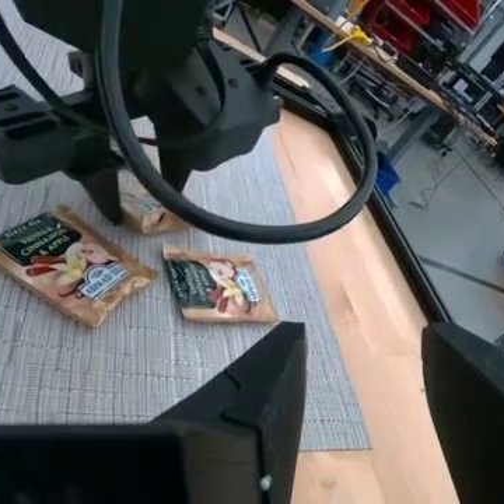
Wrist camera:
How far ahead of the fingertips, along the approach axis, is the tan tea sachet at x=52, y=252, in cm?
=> 14.4 centimetres
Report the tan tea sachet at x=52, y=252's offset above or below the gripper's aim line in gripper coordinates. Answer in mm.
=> Down: 34 millimetres
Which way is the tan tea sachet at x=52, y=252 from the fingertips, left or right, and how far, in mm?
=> Left: 165 millimetres
